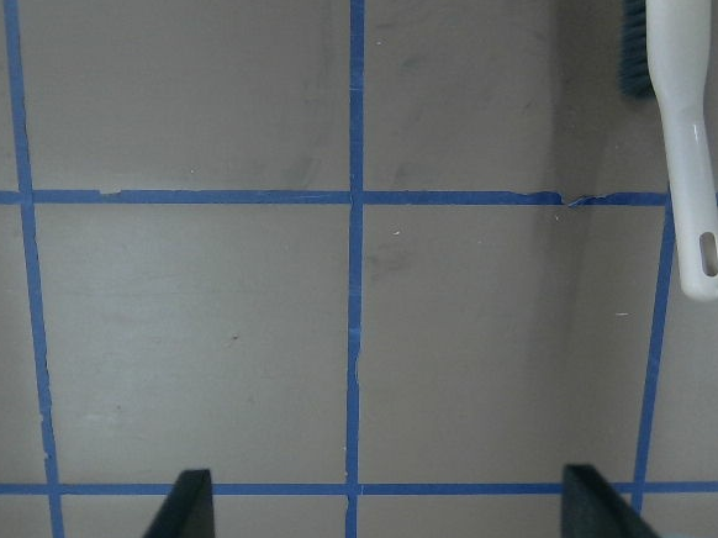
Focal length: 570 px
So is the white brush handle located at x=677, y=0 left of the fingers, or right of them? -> Right.
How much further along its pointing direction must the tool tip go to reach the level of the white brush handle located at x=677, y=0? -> Around 0.209 m.
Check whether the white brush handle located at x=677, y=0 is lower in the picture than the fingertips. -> No.
